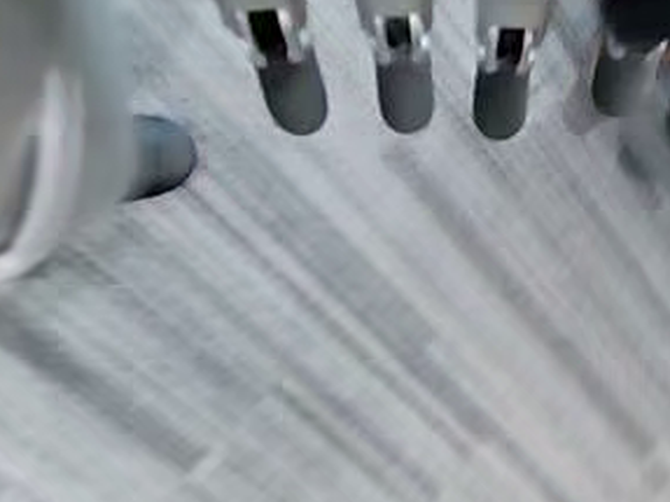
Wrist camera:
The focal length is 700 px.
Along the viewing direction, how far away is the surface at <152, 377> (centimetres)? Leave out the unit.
64.3

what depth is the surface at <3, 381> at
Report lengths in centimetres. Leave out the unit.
61.0

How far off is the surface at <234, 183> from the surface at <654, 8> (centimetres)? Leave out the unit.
57.4

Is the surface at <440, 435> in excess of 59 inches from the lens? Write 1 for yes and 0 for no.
0

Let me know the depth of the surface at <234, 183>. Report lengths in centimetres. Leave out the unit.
62.5

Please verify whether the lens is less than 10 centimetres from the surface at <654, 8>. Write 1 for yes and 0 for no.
1

